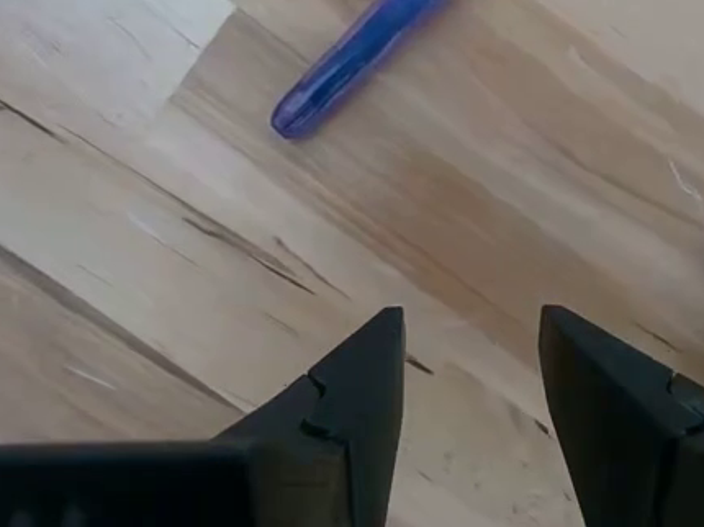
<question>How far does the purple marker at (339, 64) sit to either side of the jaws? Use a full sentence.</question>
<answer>The TCP must translate sideways to align with the purple marker at (339, 64), by 0.034 meters to the left.</answer>
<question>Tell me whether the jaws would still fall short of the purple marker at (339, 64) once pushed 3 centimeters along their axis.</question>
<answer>yep</answer>
